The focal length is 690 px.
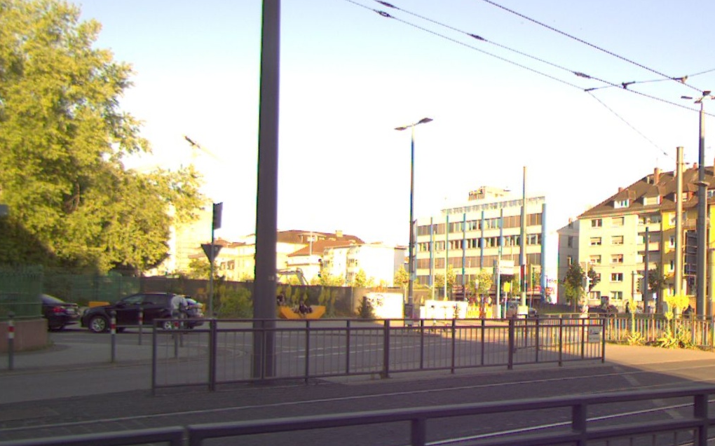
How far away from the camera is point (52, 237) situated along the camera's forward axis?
184 feet

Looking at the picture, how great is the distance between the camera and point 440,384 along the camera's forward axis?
1011 centimetres

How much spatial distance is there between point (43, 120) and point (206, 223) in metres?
35.9

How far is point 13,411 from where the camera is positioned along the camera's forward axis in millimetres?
7924

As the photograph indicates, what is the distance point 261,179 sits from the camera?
10755 mm

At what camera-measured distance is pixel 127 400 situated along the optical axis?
8629 millimetres

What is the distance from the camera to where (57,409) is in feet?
26.3

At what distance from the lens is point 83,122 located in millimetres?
51472

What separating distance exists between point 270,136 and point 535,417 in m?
5.83

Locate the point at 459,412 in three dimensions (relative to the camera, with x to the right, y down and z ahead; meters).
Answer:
(1.16, 2.08, 7.67)

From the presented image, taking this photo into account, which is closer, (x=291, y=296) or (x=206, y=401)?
(x=206, y=401)

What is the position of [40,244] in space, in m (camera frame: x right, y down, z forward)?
(-23.42, 1.85, 57.15)

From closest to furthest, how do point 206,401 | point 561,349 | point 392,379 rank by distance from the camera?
point 206,401
point 392,379
point 561,349

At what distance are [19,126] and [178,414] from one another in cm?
4666

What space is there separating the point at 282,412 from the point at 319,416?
0.57 meters

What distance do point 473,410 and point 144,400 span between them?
156 inches

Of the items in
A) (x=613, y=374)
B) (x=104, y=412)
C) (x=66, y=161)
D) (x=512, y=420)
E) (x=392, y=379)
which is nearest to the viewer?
(x=512, y=420)

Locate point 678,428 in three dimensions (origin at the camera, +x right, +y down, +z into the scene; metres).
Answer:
(3.31, 2.04, 6.59)

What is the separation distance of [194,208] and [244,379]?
5174cm

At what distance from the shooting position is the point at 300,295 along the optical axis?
1985 inches

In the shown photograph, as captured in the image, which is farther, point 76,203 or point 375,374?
point 76,203

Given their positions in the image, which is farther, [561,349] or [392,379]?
[561,349]

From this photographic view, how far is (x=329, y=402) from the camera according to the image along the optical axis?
853cm
